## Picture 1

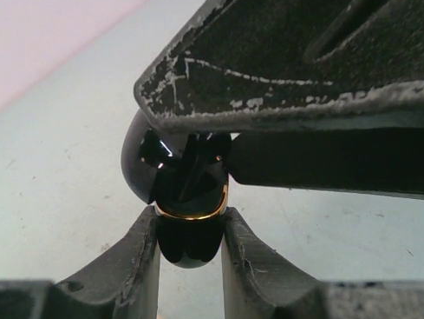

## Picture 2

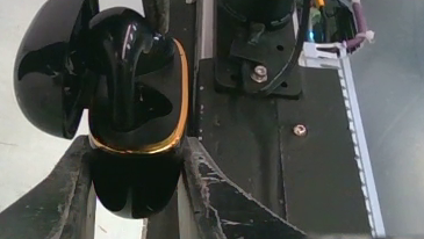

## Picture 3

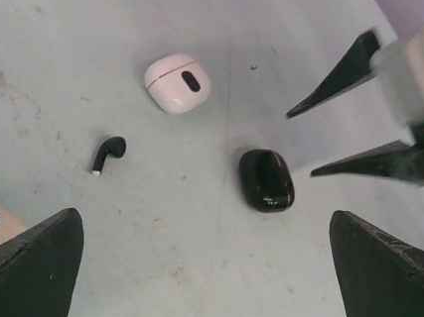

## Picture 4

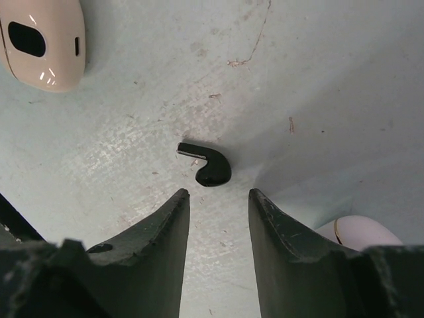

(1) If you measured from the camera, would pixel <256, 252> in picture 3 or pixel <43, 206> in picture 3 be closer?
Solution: Of pixel <256, 252> in picture 3 and pixel <43, 206> in picture 3, the lower depth value goes to pixel <43, 206> in picture 3.
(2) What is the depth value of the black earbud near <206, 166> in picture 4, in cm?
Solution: From the lens, the black earbud near <206, 166> in picture 4 is about 14.5cm away.
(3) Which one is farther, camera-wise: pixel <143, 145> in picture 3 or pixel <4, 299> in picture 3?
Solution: Measured from the camera, the farther of pixel <143, 145> in picture 3 and pixel <4, 299> in picture 3 is pixel <143, 145> in picture 3.
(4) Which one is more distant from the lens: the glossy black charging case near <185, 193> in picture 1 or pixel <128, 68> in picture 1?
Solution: Measured from the camera, the farther of the glossy black charging case near <185, 193> in picture 1 and pixel <128, 68> in picture 1 is pixel <128, 68> in picture 1.
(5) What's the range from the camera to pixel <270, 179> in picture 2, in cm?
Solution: From where the picture was taken, pixel <270, 179> in picture 2 is about 36.3cm away.
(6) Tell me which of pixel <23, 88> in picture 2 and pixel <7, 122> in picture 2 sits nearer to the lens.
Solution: Of pixel <7, 122> in picture 2 and pixel <23, 88> in picture 2, the one nearer the lens is pixel <23, 88> in picture 2.
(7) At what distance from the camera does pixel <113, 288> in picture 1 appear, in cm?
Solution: The scene depth at pixel <113, 288> in picture 1 is 7.2cm.
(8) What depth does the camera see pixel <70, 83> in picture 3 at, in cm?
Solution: In camera coordinates, pixel <70, 83> in picture 3 has a depth of 29.8cm.
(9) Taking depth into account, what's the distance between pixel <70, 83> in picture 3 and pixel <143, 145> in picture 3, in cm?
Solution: The distance separating pixel <70, 83> in picture 3 and pixel <143, 145> in picture 3 is roughly 6.7cm.
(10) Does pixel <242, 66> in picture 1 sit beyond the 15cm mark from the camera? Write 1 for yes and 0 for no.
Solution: 0
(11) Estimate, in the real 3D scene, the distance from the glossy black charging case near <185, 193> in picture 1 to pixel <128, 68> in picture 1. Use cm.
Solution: The real-world distance between the glossy black charging case near <185, 193> in picture 1 and pixel <128, 68> in picture 1 is approximately 57.1cm.
